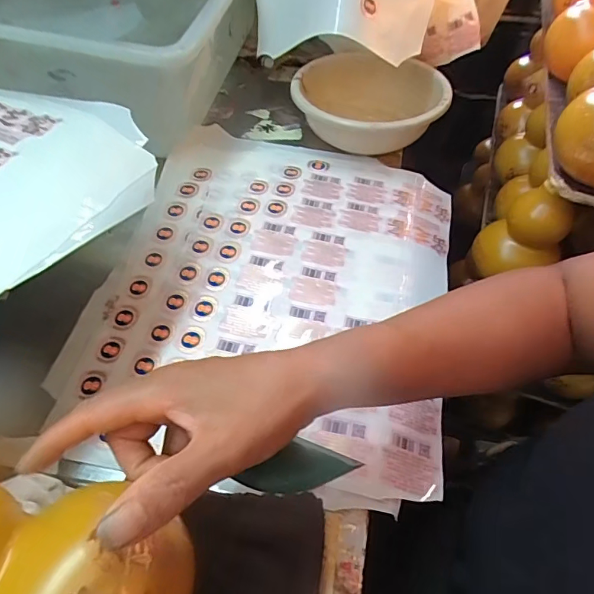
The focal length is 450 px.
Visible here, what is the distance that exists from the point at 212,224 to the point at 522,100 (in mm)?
572

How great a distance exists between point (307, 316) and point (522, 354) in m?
0.18

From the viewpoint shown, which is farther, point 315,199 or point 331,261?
point 315,199

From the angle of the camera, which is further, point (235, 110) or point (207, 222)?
point (235, 110)

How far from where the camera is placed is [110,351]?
0.40 meters

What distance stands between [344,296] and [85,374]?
0.24 m

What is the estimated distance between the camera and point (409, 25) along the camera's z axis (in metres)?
0.61

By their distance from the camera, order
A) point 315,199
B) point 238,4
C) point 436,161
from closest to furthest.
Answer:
point 315,199, point 238,4, point 436,161

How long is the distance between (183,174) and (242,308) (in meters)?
0.20

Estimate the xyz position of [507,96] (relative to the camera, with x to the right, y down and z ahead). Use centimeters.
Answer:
(39.8, -37.9, 85.3)

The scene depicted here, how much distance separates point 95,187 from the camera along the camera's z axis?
350 millimetres

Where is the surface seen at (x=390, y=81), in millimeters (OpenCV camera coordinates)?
(126, -289, 603)

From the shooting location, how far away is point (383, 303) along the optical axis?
0.42 meters

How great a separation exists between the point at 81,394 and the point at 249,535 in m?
0.19

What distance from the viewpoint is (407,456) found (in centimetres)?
34.2

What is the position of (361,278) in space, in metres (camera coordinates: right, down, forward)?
(0.062, -0.018, 0.437)

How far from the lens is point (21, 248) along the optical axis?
1.040ft

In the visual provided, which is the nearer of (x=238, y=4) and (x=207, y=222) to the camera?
(x=207, y=222)

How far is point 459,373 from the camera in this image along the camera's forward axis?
0.28 meters

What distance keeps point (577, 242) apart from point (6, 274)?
2.084 ft

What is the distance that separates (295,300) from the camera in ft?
1.40

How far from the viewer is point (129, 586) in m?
0.18

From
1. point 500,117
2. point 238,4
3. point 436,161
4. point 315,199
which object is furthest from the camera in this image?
point 436,161
